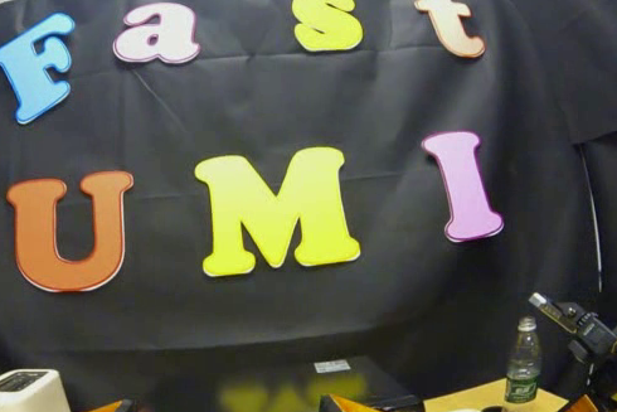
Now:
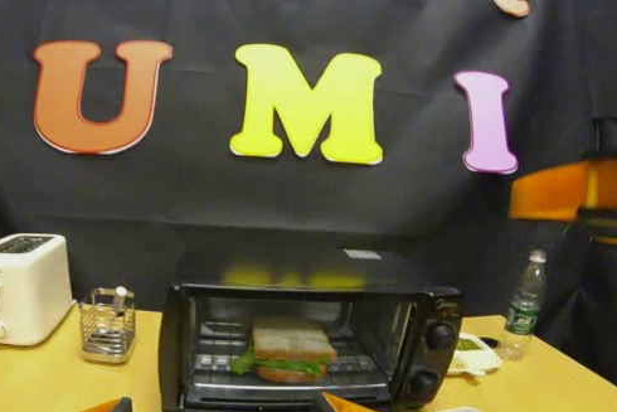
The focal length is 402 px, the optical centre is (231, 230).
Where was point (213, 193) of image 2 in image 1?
[195, 316]
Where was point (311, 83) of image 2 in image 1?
[274, 189]
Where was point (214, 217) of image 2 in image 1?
[201, 336]
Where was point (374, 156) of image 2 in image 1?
[352, 252]
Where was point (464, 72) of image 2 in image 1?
[430, 137]
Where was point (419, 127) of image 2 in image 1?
[394, 210]
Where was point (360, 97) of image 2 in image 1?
[327, 193]
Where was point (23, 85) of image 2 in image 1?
[2, 227]
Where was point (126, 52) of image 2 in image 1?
[90, 186]
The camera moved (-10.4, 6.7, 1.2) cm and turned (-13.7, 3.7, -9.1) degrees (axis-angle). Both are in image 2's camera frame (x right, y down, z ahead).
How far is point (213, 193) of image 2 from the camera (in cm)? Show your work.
In image 1: (195, 316)
Lens distortion: too large to triangulate
Estimated depth ~ 81.7 cm
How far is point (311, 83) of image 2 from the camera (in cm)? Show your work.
In image 1: (274, 189)
Lens distortion: too large to triangulate
Estimated depth ~ 81.8 cm
